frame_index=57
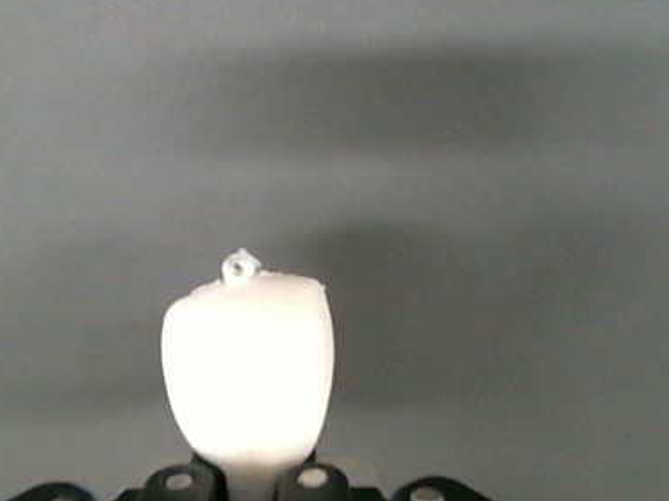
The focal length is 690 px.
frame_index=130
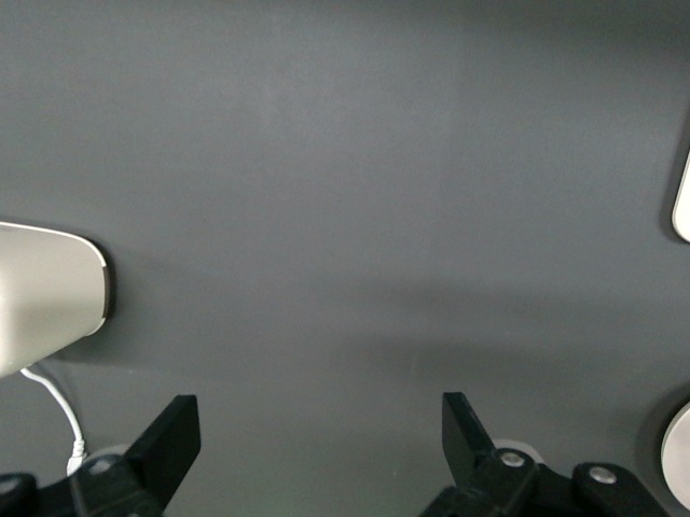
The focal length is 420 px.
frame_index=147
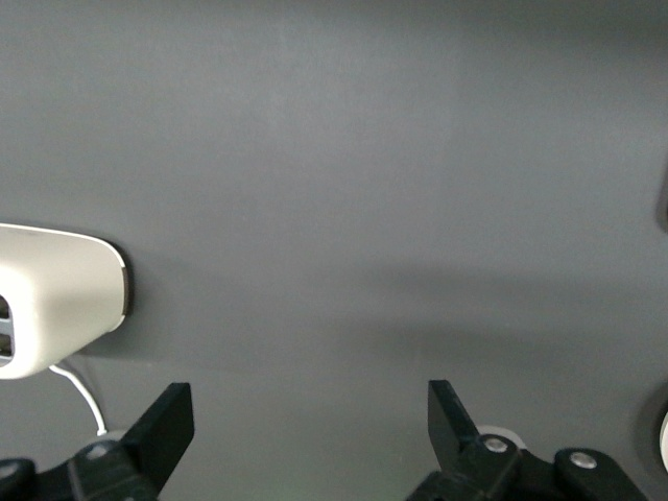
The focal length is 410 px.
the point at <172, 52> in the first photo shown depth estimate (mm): 191
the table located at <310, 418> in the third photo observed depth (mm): 579
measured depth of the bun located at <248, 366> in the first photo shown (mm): 126
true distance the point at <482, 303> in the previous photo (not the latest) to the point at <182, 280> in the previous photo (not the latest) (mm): 381
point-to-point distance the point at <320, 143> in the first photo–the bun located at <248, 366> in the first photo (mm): 94
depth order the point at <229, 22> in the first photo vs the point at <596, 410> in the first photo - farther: point at <596, 410> in the first photo
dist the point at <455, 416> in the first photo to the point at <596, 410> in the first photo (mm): 48
